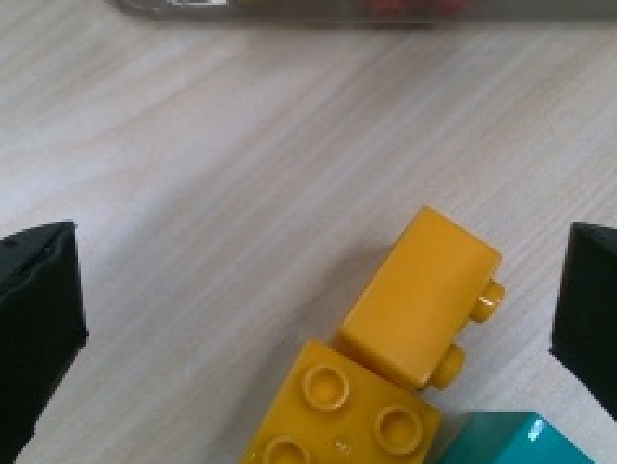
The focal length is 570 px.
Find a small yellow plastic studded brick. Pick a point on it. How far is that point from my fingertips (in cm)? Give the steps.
Where the fingertips would meet: pixel (318, 259), depth: about 11.4 cm
Small yellow plastic studded brick: pixel (433, 290), depth: about 11.1 cm
Ahead = object depth - fingertip depth = 11.1 - 11.4 = -0.3 cm
Right of the fingertips: about 2.2 cm
Down from the fingertips: about 0.6 cm
Distance = sqrt(ahead^2 + right^2 + down^2) = sqrt((-0.3)^2 + 2.2^2 + 0.6^2) = 2.3 cm
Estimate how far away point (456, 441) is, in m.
0.126
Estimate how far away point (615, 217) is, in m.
0.148
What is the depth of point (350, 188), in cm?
15.1
